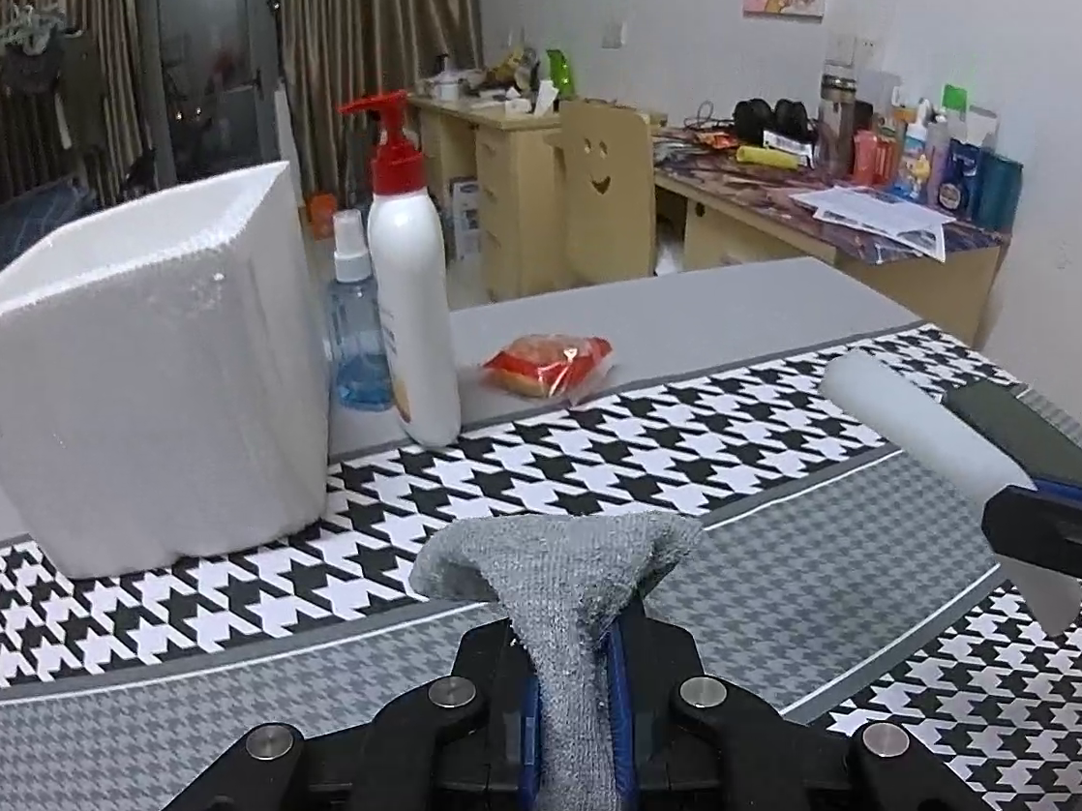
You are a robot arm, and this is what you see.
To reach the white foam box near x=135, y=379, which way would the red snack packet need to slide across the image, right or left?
left

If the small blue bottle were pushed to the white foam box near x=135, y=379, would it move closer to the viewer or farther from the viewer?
closer

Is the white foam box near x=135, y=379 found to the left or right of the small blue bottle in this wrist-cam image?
left

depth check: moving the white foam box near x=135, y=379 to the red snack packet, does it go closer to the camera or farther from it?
farther

